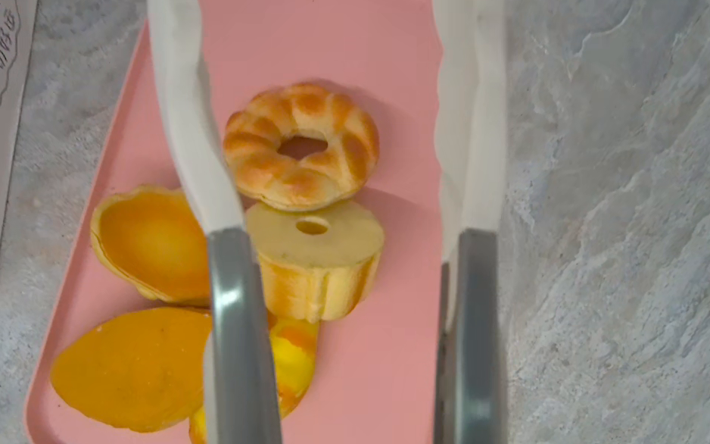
How far back from the lens is the surface at (x=70, y=215)? Measure in mm. Number only. 365
If I'm looking through this camera, how far away is the surface at (x=131, y=277)? Measure in mm. Number only. 306
Okay, how far behind the surface at (x=123, y=94) does the surface at (x=616, y=37) sit? Measure in mm. Number only. 63
Give the depth of the surface at (x=302, y=135) relative to the camera. Measure in mm. Number only. 377
